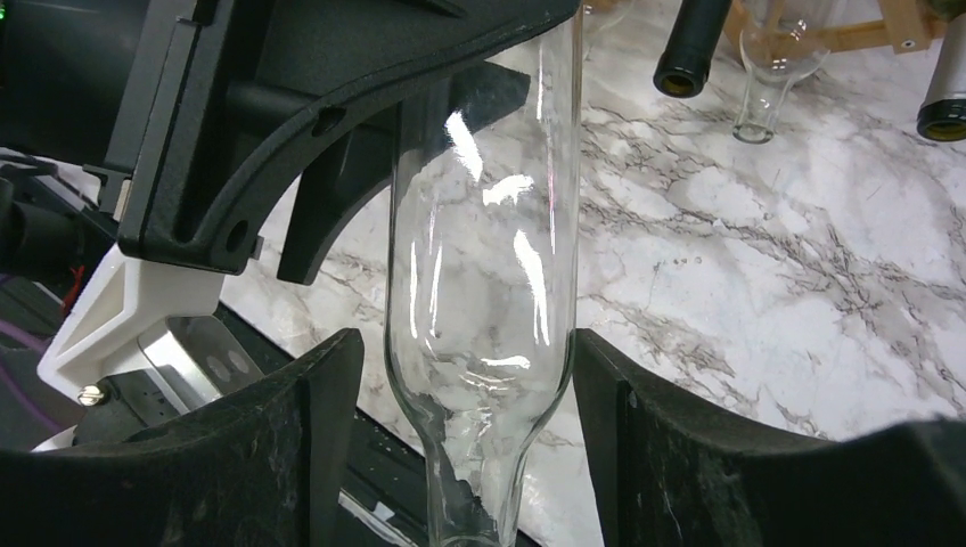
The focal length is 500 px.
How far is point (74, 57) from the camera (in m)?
0.12
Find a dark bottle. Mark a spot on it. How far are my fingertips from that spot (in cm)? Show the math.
Where the fingertips would meet: pixel (468, 339), depth: about 14.9 cm
Dark bottle: pixel (682, 71), depth: about 27.8 cm
Forward = object depth - fingertip depth = 27.8 - 14.9 = 12.9 cm
Right of the fingertips: about 11.7 cm
Down from the fingertips: about -13.5 cm
Total distance = sqrt(forward^2 + right^2 + down^2) = sqrt(12.9^2 + 11.7^2 + (-13.5)^2) = 22.0 cm
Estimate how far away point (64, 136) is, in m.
0.13
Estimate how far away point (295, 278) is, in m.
0.19
